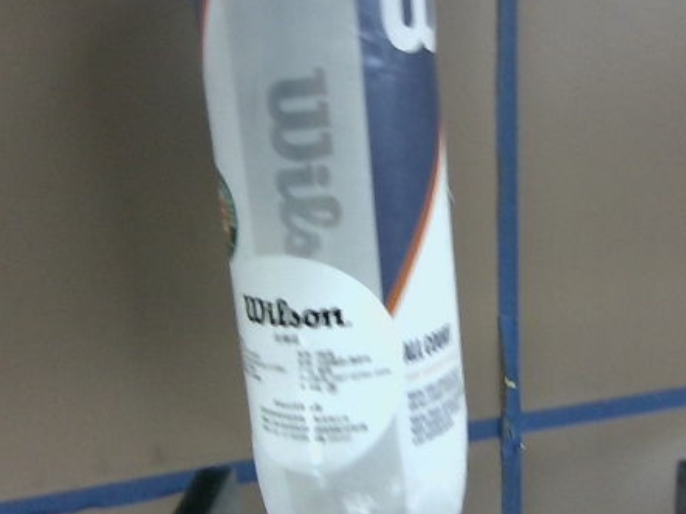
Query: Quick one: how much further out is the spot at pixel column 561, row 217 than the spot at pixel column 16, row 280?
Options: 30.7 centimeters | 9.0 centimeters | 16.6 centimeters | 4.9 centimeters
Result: 4.9 centimeters
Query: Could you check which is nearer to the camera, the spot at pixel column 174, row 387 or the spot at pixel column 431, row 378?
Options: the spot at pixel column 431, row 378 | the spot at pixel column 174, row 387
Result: the spot at pixel column 431, row 378
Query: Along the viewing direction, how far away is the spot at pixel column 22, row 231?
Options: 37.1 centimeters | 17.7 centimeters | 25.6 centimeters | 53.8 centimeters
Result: 25.6 centimeters
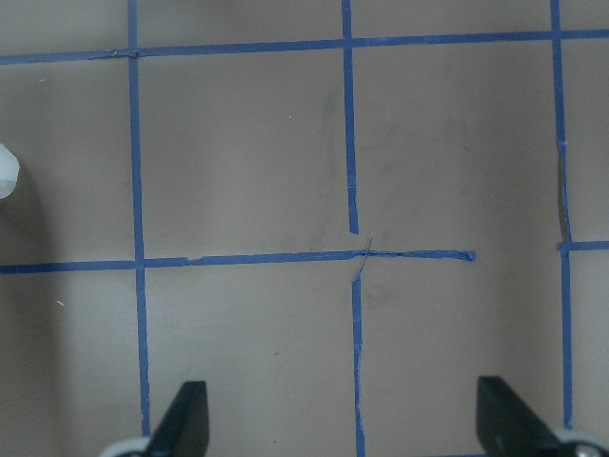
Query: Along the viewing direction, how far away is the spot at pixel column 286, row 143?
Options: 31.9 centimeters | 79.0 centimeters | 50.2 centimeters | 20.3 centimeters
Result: 50.2 centimeters
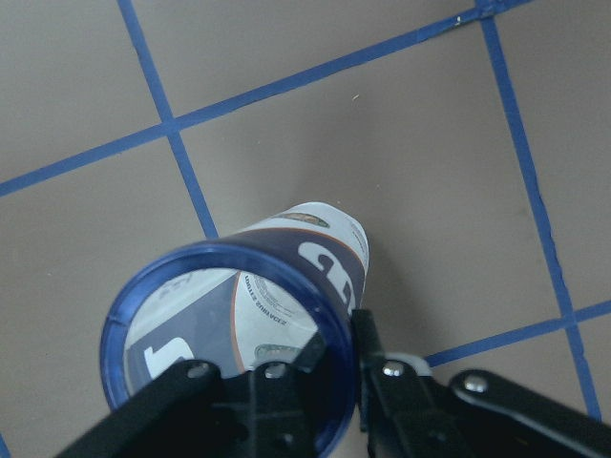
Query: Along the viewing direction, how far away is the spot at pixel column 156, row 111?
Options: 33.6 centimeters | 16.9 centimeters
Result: 33.6 centimeters
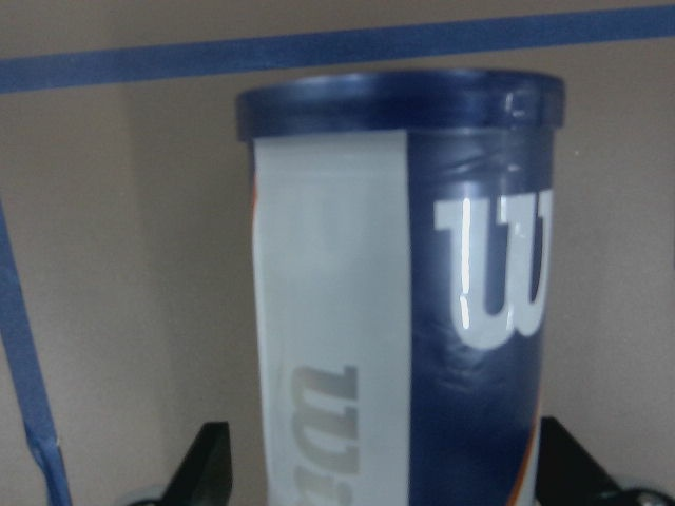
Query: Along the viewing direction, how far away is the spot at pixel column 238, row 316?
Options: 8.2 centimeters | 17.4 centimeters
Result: 17.4 centimeters
